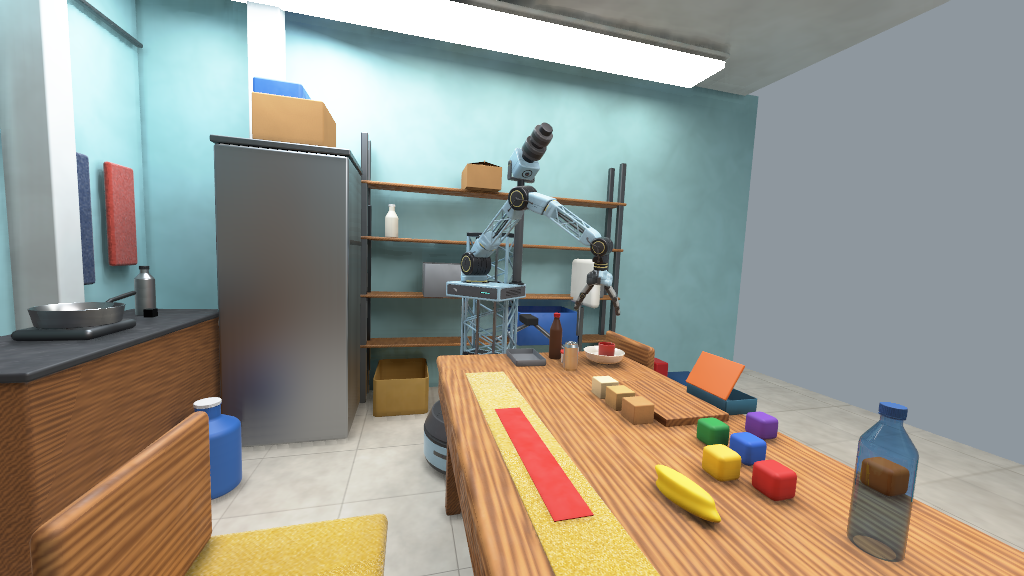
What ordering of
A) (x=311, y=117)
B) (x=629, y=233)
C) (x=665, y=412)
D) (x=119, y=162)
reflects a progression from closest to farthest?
1. (x=665, y=412)
2. (x=311, y=117)
3. (x=119, y=162)
4. (x=629, y=233)

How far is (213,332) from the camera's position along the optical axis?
2123 millimetres

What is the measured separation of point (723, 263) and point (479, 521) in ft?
13.906

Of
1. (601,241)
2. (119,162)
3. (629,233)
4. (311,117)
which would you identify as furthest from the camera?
(629,233)

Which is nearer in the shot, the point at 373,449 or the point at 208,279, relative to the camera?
the point at 373,449

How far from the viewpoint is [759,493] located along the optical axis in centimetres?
79.9

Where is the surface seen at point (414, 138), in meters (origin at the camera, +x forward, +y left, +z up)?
(3.147, 0.826, 1.267)

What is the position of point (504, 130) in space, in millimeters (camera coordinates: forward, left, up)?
(3339, 67, 1416)

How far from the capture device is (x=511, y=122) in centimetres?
334.8

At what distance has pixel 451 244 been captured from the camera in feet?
10.869

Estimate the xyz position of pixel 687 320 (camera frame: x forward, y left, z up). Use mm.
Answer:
(4058, -1918, -355)

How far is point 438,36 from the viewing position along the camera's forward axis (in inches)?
111.26

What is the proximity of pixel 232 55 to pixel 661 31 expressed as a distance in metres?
3.263

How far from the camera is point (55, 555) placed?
1.719 ft

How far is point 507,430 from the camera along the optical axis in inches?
40.17

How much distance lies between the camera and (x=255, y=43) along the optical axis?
2.540m

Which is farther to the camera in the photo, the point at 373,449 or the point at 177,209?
the point at 177,209

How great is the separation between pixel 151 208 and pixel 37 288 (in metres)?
1.089

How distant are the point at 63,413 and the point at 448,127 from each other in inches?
111.79

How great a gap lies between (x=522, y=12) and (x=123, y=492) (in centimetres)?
311.4

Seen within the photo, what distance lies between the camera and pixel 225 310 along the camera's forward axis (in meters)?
2.144

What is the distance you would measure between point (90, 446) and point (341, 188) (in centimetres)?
155.7

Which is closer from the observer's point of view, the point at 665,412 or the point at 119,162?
the point at 665,412
